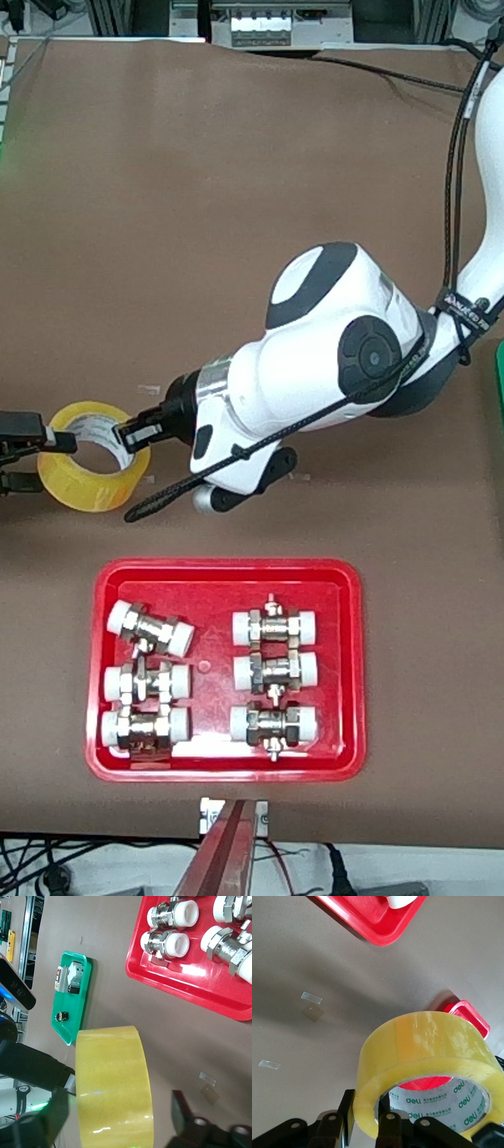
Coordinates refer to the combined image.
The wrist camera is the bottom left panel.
In the real scene, the surface at [214, 1076] and the tape at [113, 1085] are separated by 9.9 inches, point to point.
Going straight from the surface at [161, 952] to the surface at [17, 1064] covers 11.9 inches.
From the surface at [223, 916] to the surface at [131, 910] it is 12.2 inches.
Between the surface at [200, 1072] and the surface at [46, 996], the distance is 38.2 inches.
